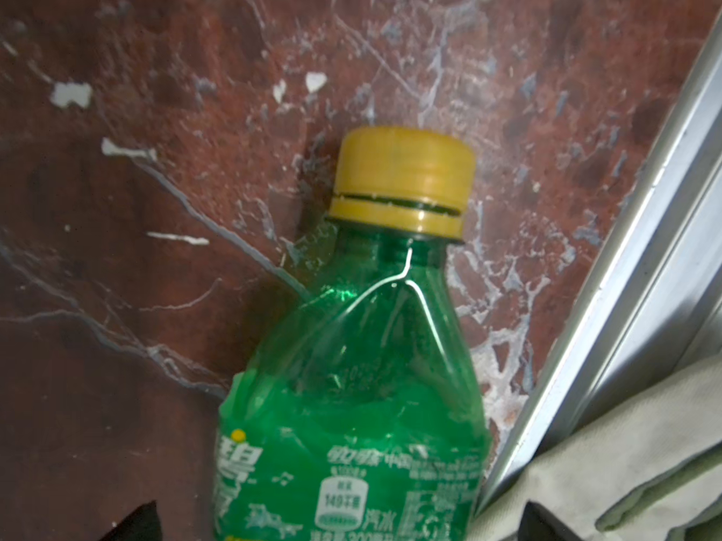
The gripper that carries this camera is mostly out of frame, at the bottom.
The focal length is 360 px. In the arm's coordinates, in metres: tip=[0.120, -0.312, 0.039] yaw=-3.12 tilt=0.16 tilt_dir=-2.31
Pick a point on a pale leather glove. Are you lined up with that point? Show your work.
Pale leather glove: pixel (663, 501)
Going straight down, the gripper lands at: (336, 528)
Offset right in the picture ≈ 0.123 m
Offset up in the picture ≈ -0.026 m (measured in the arm's xy plane; from this camera angle, the point appears above the landing spot)
Picture right, in the arm's axes = (cos(yaw), sin(yaw)) = (cos(-3.12), sin(-3.12)) = (-1.000, -0.022)
Picture up, in the arm's axes = (-sin(yaw), cos(yaw)) = (0.022, -1.000)
Move = offset right · picture right + offset up · picture up = 0.123 · (-1.000, -0.022) + (-0.026) · (0.022, -1.000) = (-0.124, 0.023) m
New position = tip + move = (0.120, -0.312) + (-0.124, 0.023) = (-0.004, -0.289) m
Length of the move = √((-0.124)² + 0.023²) = 0.126 m
Lined up (within 0.02 m)? 0.126 ≥ 0.02, so no
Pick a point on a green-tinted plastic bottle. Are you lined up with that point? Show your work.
Green-tinted plastic bottle: pixel (351, 445)
Going straight down, the gripper lands at: (336, 528)
Offset right in the picture ≈ 0.003 m
Offset up in the picture ≈ 0.028 m
Picture right, in the arm's axes = (cos(yaw), sin(yaw)) = (cos(-3.12), sin(-3.12)) = (-1.000, -0.022)
Picture up, in the arm's axes = (-sin(yaw), cos(yaw)) = (0.022, -1.000)
Move = offset right · picture right + offset up · picture up = 0.003 · (-1.000, -0.022) + 0.028 · (0.022, -1.000) = (-0.002, -0.028) m
New position = tip + move = (0.120, -0.312) + (-0.002, -0.028) = (0.118, -0.340) m
Length of the move = √((-0.002)² + (-0.028)²) = 0.028 m
Lined up (within 0.02 m)? 0.028 ≥ 0.02, so no
